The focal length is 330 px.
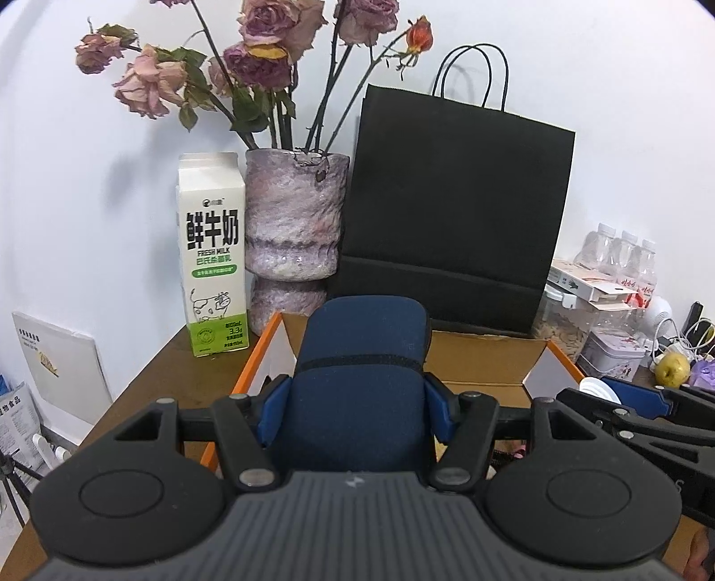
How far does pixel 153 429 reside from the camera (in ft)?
0.262

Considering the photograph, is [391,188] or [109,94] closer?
[391,188]

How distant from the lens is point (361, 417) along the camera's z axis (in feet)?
0.371

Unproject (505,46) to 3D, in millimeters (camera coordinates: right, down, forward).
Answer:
(223, -375, 353)

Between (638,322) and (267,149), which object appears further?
(638,322)

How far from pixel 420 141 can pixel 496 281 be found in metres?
0.185

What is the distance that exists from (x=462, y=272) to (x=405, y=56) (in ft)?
0.821

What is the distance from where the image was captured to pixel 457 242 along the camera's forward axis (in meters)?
0.368

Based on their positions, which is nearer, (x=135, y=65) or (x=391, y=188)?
(x=135, y=65)

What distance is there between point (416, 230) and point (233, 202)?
0.670 ft

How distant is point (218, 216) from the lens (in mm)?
324

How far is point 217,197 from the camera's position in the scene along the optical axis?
1.035 ft

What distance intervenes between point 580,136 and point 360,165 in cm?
37.1

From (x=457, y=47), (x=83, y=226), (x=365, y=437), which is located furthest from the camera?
(x=83, y=226)

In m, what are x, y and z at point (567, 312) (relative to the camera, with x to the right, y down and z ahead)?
(0.287, 0.019, 0.386)

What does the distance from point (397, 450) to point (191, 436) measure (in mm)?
67

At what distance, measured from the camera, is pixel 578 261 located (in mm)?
466

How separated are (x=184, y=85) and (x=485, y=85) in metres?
0.395

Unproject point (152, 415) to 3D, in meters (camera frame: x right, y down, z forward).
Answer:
(-0.060, 0.035, 0.081)

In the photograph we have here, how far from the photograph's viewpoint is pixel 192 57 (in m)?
0.272

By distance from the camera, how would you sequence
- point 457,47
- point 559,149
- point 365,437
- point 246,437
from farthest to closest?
point 457,47, point 559,149, point 365,437, point 246,437

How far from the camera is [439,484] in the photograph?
57 mm

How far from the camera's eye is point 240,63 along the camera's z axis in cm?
22.3
